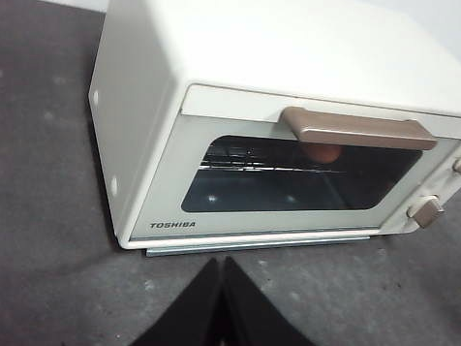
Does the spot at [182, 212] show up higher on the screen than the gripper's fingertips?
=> Yes.
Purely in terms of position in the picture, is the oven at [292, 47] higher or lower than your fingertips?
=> Higher.
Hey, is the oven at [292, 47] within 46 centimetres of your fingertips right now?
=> Yes.
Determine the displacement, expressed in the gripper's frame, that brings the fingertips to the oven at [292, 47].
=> Right by 5.4 centimetres, up by 3.6 centimetres, forward by 24.6 centimetres.
